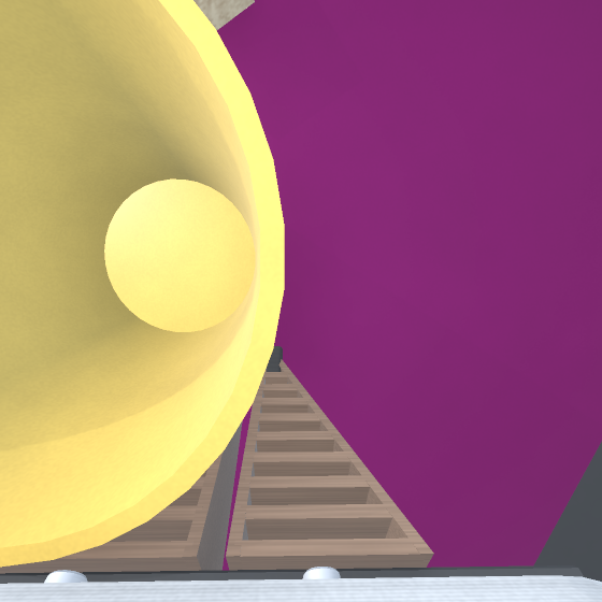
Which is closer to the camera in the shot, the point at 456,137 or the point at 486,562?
the point at 456,137

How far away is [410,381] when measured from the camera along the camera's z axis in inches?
4.95

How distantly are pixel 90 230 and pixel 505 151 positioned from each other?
15.0 cm

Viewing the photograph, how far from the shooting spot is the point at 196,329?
0.395 feet

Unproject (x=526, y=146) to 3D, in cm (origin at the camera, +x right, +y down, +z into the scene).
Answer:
(8.1, -5.6, 11.4)

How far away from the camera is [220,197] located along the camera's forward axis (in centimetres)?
11.4

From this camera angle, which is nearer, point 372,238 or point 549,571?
point 549,571

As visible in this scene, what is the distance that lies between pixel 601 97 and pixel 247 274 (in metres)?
0.141

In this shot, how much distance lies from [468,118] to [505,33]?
0.030m

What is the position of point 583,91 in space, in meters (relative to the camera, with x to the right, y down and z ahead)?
(0.100, -0.074, 0.111)

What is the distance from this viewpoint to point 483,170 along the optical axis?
11.5 centimetres

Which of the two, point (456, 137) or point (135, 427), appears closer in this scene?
point (135, 427)

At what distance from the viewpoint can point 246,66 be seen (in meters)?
0.112

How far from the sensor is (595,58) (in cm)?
10.9

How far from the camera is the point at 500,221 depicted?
0.117m

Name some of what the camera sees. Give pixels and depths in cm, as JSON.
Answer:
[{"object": "cup", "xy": [125, 264], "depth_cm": 11.8}]

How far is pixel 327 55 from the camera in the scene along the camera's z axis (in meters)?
0.111

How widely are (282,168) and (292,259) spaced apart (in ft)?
0.111
